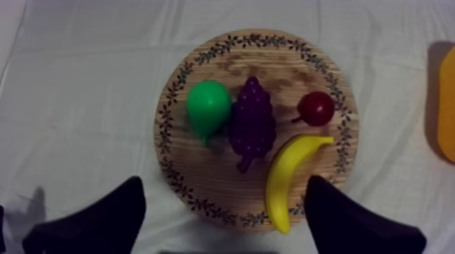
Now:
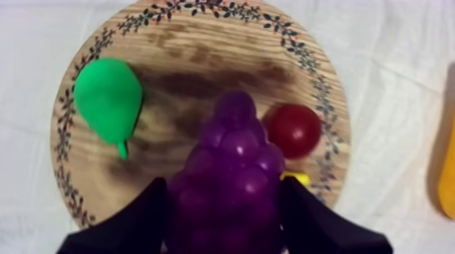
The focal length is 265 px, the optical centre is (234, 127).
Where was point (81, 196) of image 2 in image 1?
[182, 176]
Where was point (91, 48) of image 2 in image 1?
[178, 75]
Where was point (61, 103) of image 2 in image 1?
[161, 114]
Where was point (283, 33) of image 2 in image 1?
[301, 50]
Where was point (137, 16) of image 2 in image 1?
[207, 52]
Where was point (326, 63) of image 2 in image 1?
[332, 65]
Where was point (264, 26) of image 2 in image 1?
[289, 48]
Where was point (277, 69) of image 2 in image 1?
[302, 74]
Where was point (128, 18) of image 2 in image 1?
[201, 54]
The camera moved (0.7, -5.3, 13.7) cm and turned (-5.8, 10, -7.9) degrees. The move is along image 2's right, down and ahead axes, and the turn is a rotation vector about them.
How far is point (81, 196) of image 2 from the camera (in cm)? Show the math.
In image 1: (182, 176)
Lens distortion: too large to triangulate
Depth ≈ 23.1 cm
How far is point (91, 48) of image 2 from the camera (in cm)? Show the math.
In image 1: (178, 75)
Lens distortion: too large to triangulate
Depth ≈ 23.5 cm
